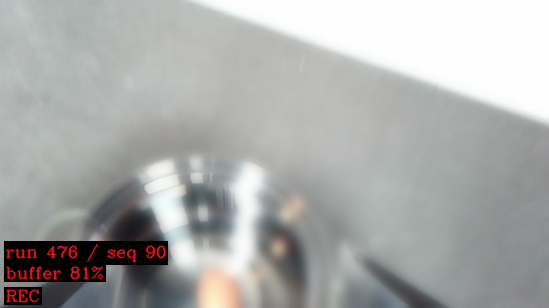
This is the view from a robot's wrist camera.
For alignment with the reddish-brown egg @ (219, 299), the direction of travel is left.
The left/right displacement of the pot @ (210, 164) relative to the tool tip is 27 millimetres to the left.
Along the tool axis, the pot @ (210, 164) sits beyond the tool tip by 299 millimetres.
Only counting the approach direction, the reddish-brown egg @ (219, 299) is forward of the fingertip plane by 258 millimetres.
